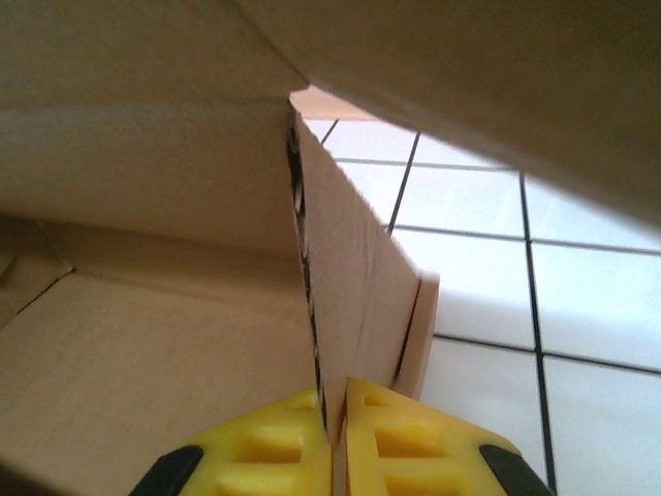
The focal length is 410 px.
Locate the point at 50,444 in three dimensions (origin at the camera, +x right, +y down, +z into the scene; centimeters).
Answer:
(-14.5, 10.0, 20.9)

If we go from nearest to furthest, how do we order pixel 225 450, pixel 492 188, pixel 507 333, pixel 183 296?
pixel 225 450 → pixel 507 333 → pixel 183 296 → pixel 492 188

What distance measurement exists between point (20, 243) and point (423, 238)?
0.918 ft

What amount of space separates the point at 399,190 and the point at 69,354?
10.78 inches

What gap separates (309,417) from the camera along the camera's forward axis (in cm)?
7.2

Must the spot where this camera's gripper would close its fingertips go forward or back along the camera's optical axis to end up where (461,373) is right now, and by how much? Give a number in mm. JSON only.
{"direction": "forward", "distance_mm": 126}

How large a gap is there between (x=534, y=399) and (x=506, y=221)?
0.150 meters

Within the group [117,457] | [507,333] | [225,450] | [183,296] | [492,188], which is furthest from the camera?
[492,188]

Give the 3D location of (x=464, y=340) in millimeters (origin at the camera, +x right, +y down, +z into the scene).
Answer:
(77, 51, 235)

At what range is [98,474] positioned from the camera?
0.197 m

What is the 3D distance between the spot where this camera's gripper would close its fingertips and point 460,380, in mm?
143

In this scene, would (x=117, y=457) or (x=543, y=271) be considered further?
(x=543, y=271)

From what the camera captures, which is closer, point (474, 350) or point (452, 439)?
point (452, 439)

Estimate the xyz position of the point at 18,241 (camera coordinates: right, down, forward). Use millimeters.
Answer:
(-207, -7, 267)

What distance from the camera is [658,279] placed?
255mm

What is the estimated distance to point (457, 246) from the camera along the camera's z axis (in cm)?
29.7

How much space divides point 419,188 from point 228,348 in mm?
218

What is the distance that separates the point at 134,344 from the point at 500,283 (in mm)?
232

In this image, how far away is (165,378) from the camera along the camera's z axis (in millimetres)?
227

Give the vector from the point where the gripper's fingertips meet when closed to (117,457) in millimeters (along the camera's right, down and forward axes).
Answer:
(-109, 68, 109)

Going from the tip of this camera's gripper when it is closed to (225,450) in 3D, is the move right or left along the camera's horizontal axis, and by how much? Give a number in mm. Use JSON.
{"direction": "left", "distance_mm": 18}

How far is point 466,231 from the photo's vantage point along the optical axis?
0.309 m

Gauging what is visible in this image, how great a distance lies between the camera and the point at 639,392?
7.92 inches

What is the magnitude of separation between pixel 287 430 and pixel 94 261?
0.868 ft

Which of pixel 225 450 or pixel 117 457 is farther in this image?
pixel 117 457

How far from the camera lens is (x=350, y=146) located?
43.4cm

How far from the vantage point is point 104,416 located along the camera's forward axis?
0.217 m
